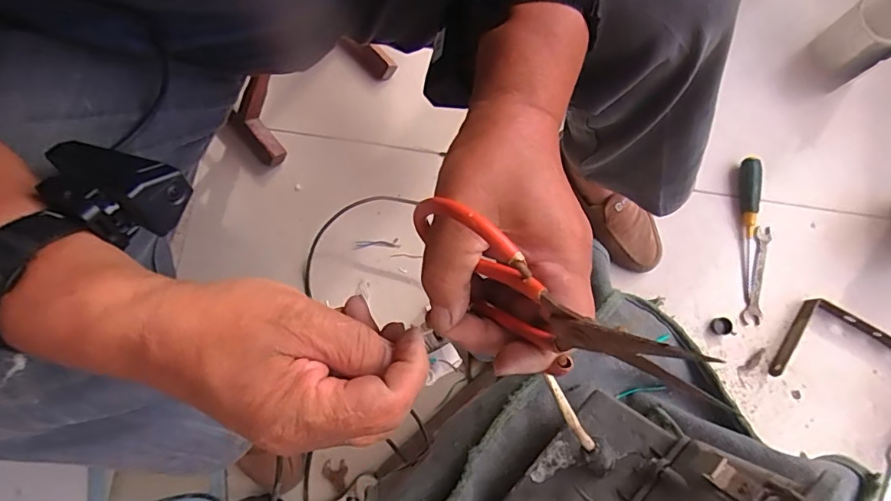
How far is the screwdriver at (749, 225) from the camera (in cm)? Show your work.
Edges: (756, 157), (746, 301)
Actual size parallel to the image plane ≈ 23.8 cm
Size in the image = √((756 - 746)² + (301 - 157)²) = 144 px
Focal length ≈ 500 px
Distance = focal length × actual size / size in the image = 500 × 23.8 / 144 = 82.6 cm
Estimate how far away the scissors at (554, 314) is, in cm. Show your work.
Edges: (412, 219), (733, 412)
Actual size parallel to the image plane ≈ 16.6 cm
Size in the image = √((733 - 412)² + (412 - 219)²) = 375 px
Distance = focal length × actual size / size in the image = 500 × 16.6 / 375 = 22.1 cm
